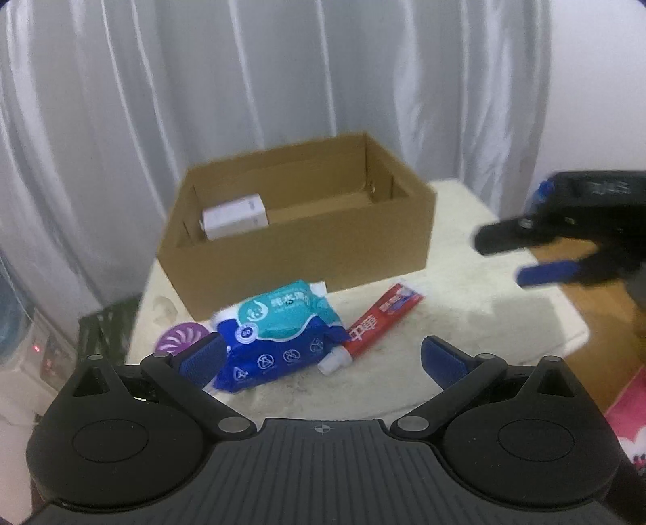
- Tell me how far into the scene the purple disc sits, measured from the camera. Use cm. Answer in JSON.
- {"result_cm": 25.5}
- At which pixel can you see a red toothpaste tube, and how far away, in cm? Answer in JSON.
- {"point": [380, 323], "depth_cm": 28.3}
- Depth to the surface at (348, 152), please. Use cm. Answer in JSON.
- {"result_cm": 41.3}
- Report the depth value at the blue wipes pack. Use cm. Answer in JSON.
- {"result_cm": 24.5}
